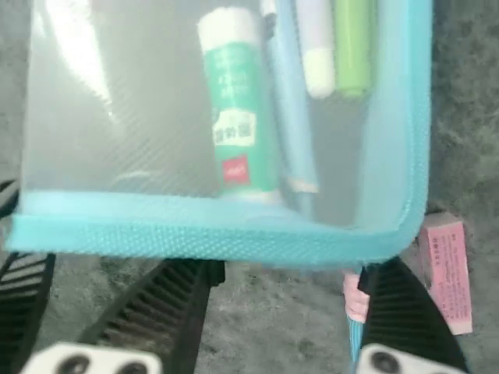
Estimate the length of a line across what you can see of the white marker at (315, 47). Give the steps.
Real span ≈ 1.4 cm
Edges: (301, 49), (334, 46)
Apparent span = √((334 − 301)² + (49 − 46)²) = 33 px
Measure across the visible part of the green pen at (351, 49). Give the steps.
Real span ≈ 1.5 cm
Edges: (335, 49), (371, 49)
Apparent span = 371 − 335 = 36 px
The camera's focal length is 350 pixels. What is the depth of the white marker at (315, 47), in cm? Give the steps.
Depth = focal length × real span ÷ apparent span = 350 × 1.4 ÷ 33 = 14.8 cm
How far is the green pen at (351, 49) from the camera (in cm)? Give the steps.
Depth = focal length × real span ÷ apparent span = 350 × 1.5 ÷ 36 = 14.6 cm
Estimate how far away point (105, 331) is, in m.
0.07
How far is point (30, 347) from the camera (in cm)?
10.0
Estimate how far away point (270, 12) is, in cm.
14.4
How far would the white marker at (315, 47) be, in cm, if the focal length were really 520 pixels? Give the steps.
Depth = focal length × real span ÷ apparent span = 520 × 1.4 ÷ 33 = 22.1 cm
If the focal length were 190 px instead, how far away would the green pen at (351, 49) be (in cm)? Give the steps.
Depth = focal length × real span ÷ apparent span = 190 × 1.5 ÷ 36 = 7.9 cm
